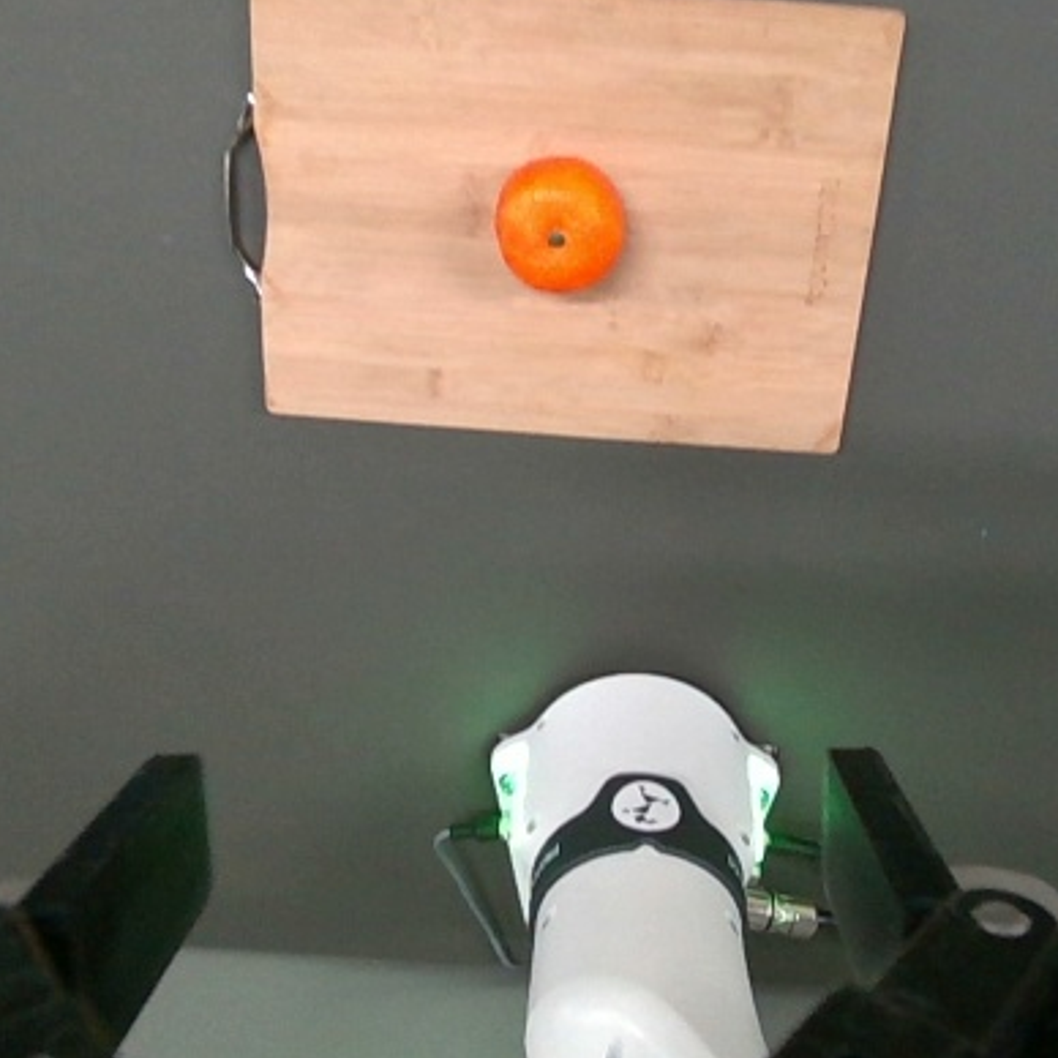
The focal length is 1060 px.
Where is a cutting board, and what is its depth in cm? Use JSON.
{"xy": [391, 298], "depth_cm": 58.2}
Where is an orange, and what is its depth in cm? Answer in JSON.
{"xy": [563, 227], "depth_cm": 51.1}
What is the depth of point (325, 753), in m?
0.694
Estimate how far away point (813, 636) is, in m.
0.658
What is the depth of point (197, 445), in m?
0.623
